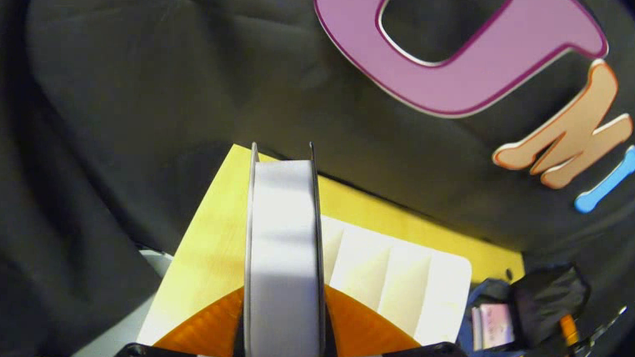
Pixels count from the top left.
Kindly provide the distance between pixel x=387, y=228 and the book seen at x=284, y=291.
The vector from pixel x=387, y=228 to the book seen at x=284, y=291 has a length of 22.1 inches.

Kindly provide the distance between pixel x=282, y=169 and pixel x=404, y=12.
The vector from pixel x=282, y=169 to pixel x=404, y=12 has a length of 10.6 inches.

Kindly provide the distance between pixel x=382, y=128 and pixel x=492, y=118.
The vector from pixel x=382, y=128 to pixel x=492, y=118 has a length of 7.3 inches.

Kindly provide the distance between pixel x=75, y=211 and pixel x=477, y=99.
The vector from pixel x=75, y=211 to pixel x=477, y=99 has a length of 28.1 inches.

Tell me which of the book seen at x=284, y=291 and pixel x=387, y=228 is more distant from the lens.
Comparing the book seen at x=284, y=291 with pixel x=387, y=228, the object at greater depth is pixel x=387, y=228.

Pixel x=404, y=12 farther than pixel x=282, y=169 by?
Along the depth axis, pixel x=404, y=12 lies beyond pixel x=282, y=169 by 4.0 inches.

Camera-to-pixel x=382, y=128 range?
From the lens, pixel x=382, y=128 is about 16.8 inches away.

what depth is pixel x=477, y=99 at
The distance between the lens and pixel x=477, y=99 is 9.7 inches.

